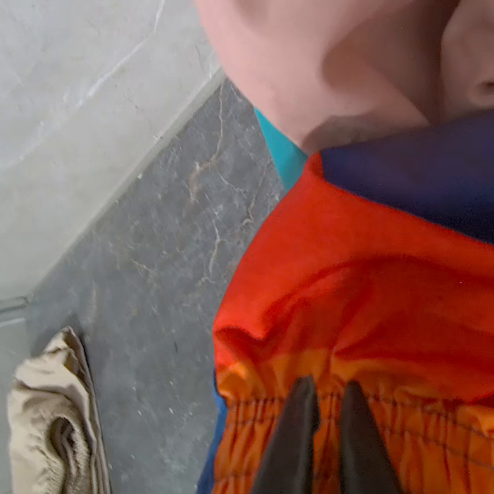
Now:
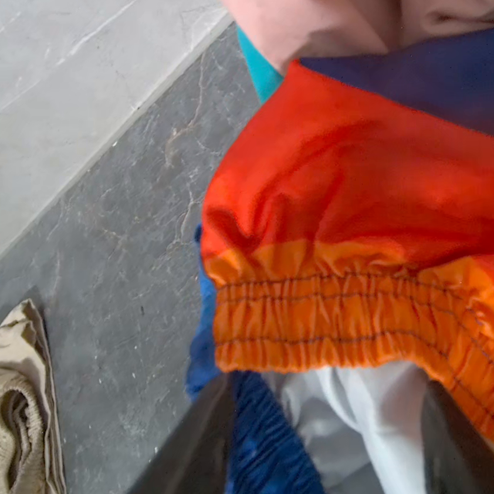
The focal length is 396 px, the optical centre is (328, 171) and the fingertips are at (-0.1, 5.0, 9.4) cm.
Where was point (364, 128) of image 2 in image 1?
[389, 254]
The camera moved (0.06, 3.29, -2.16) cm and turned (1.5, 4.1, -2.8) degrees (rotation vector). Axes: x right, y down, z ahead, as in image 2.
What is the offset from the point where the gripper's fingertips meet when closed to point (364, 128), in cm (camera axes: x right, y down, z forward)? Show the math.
Same point in image 1: (389, 254)
Lens distortion: small
Corrected for the turn = (389, 254) rotated by (-1.5, -4.1, 2.8) degrees = (356, 266)
Shift in y = 266 − 128 = 138 px
Pixels from centre = 266 − 171 = 95 px
Depth = (focal length × move down − pixels from centre × move ahead) ÷ shift = (396 × 3.29 − 95 × (-2.16)) ÷ 138 = (1302.84 − (-205.2)) ÷ 138 = 1508.04 ÷ 138 = 10.9 cm
Right of the camera = (x − centre x) × depth ÷ focal length = (364 − 328) × 10.9 ÷ 396 = 1.0 cm
Down from the camera = (y − centre y) × depth ÷ focal length = (128 − 171) × 10.9 ÷ 396 = -1.2 cm
From the fingertips = (right, down, depth) − fingertips = (1.0, -1.2, 10.9) − (-0.1, 5.0, 9.4) = (1.1, -6.2, 1.5) cm
Between the fingers? no
